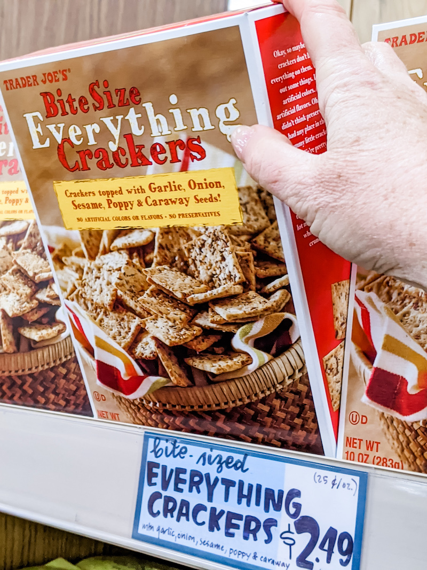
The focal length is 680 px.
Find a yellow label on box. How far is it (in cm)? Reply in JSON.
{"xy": [151, 201], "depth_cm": 36.3}
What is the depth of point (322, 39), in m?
0.305
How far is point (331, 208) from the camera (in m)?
0.305
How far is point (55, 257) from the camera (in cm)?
40.7
